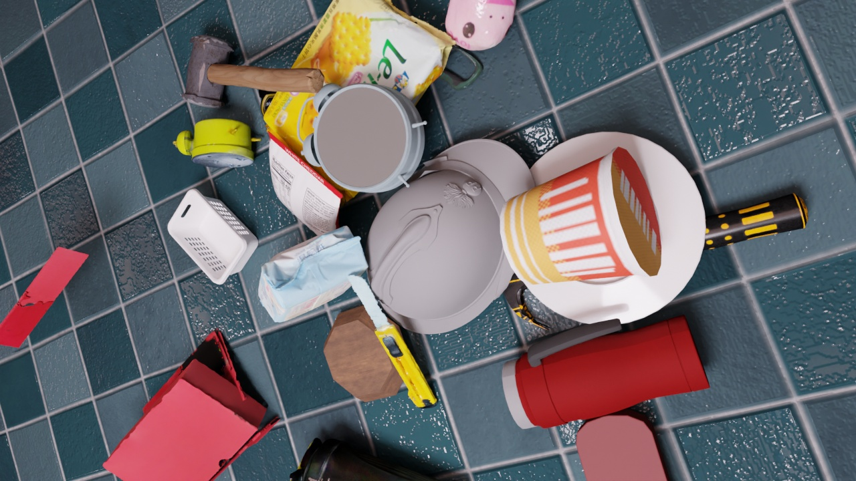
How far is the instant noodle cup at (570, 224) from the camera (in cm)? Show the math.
Opposite edges: (500, 223), (659, 223)
Real size parallel to the image plane ≈ 15.7 cm
Size in the image = 659 - 500 = 159 px
Focal length ≈ 610 px
Depth = focal length * real size / size in the image = 610 * 15.7 / 159 = 60.2 cm
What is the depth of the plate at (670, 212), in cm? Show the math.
Opposite edges: (622, 132), (624, 324)
Real size parallel to the image plane ≈ 20.6 cm
Size in the image = sqrt((624 - 622)^2 + (324 - 132)^2) = 192 px
Depth = focal length * real size / size in the image = 610 * 20.6 / 192 = 65.4 cm
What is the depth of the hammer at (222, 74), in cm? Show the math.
Opposite edges: (189, 59), (318, 90)
Real size parallel to the image plane ≈ 17.0 cm
Size in the image = sqrt((318 - 189)^2 + (90 - 59)^2) = 133 px
Depth = focal length * real size / size in the image = 610 * 17.0 / 133 = 78.0 cm
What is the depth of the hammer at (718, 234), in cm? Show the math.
Opposite edges: (512, 309), (807, 217)
Real size parallel to the image plane ≈ 33.4 cm
Size in the image = sqrt((807 - 512)^2 + (309 - 217)^2) = 309 px
Depth = focal length * real size / size in the image = 610 * 33.4 / 309 = 65.9 cm
